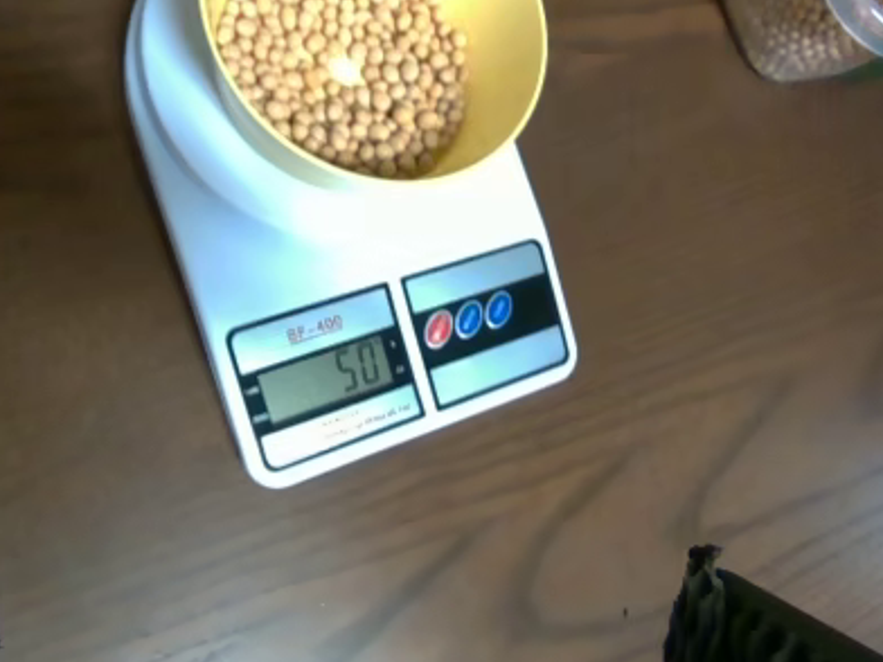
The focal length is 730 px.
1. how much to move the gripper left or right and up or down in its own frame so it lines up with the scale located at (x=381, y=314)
1.8 cm to the right / 4.0 cm down
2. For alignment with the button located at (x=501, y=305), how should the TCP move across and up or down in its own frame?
6.9 cm to the right / 4.4 cm down
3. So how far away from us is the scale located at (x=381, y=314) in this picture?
roughly 28.6 cm
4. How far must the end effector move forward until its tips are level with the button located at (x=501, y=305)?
roughly 21.1 cm
